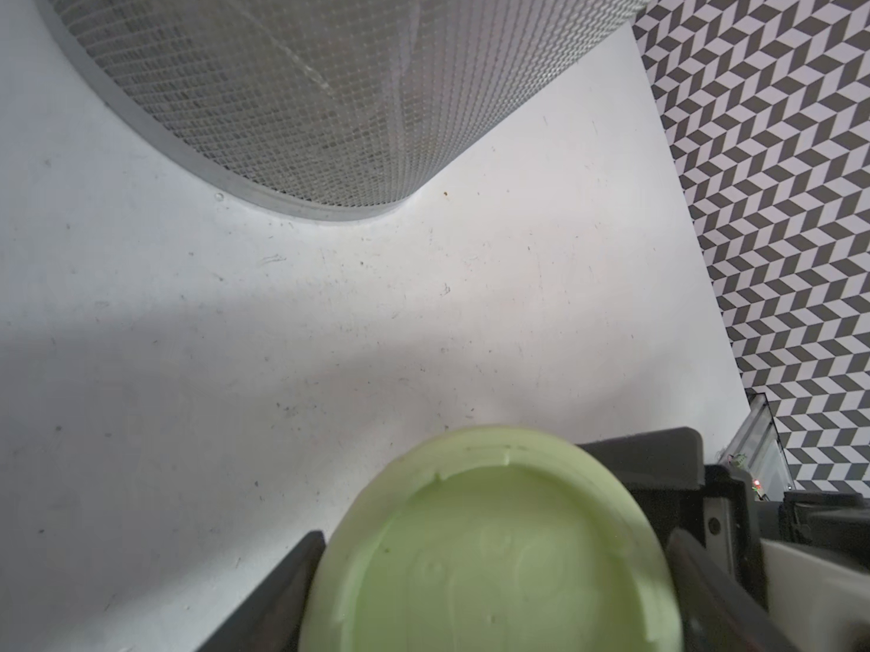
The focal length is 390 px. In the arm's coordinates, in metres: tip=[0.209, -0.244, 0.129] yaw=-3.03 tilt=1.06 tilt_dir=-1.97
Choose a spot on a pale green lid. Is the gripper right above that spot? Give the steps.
Pale green lid: at (500, 582)
Where the gripper would land: (474, 543)
Gap right in the picture ≈ -0.003 m
Gap up in the picture ≈ -0.006 m
Picture right, in the arm's axes = (cos(yaw), sin(yaw)) = (cos(-3.03), sin(-3.03)) = (-0.994, -0.111)
Picture up, in the arm's axes = (-sin(yaw), cos(yaw)) = (0.111, -0.994)
Move = gap right * picture right + gap up * picture up = -0.003 * (-0.994, -0.111) + (-0.006) * (0.111, -0.994) = (0.002, 0.006) m
Target = tip + move = (0.209, -0.244) + (0.002, 0.006) = (0.211, -0.238) m
Distance to move = sqrt(0.002^2 + 0.006^2) = 0.006 m
Lined up (within 0.02 m)? 0.006 < 0.02, so yes
